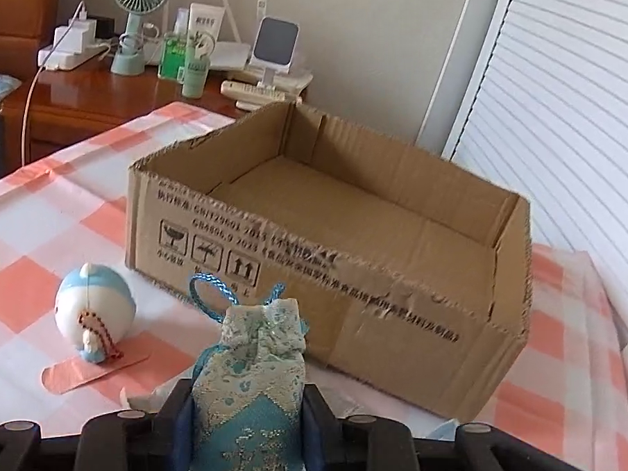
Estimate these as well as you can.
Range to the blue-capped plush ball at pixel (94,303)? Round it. about 26 cm
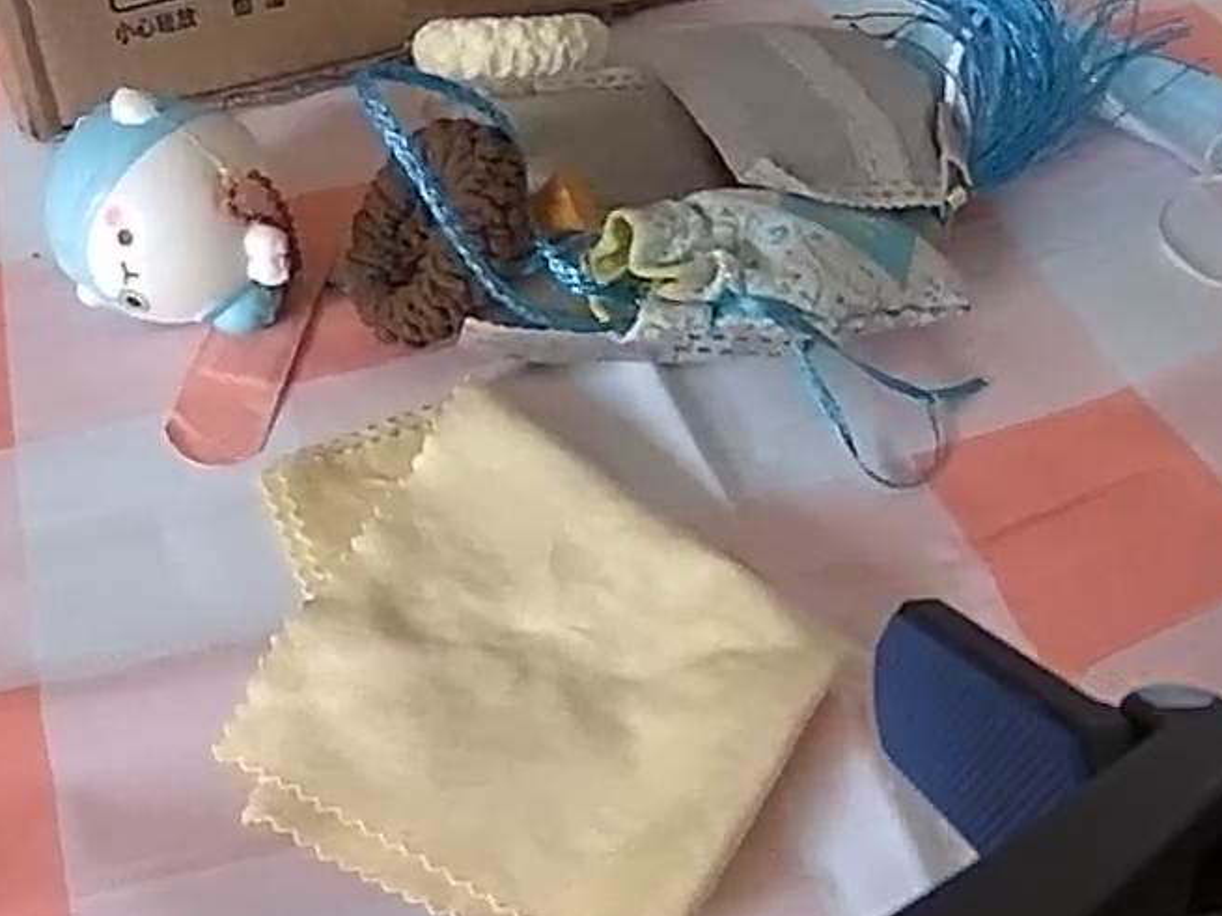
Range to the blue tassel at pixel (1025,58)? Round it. about 28 cm
